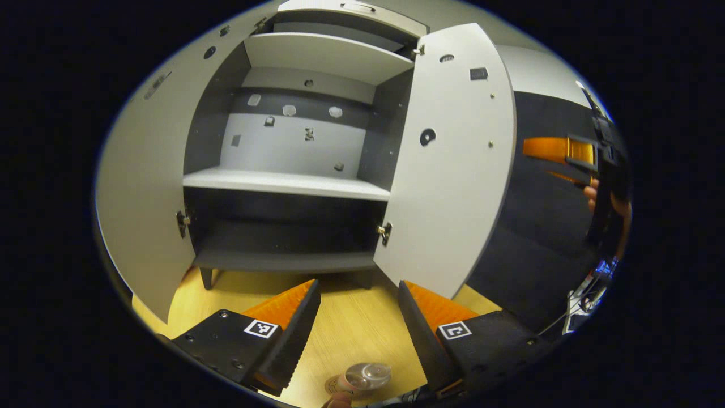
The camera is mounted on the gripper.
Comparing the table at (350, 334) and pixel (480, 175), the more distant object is the table at (350, 334).
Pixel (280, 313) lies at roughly 8 cm from the camera.
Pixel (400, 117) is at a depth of 39 cm.
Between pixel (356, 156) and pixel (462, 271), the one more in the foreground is pixel (462, 271).
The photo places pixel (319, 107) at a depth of 50 cm.
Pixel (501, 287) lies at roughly 66 cm from the camera.
